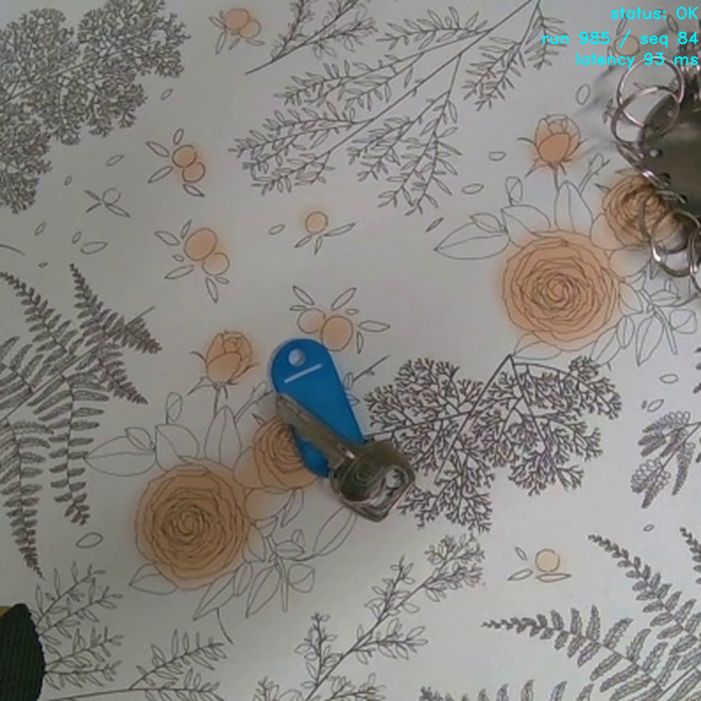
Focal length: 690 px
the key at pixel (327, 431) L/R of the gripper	left
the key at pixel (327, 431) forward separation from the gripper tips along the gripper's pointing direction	12.6 cm
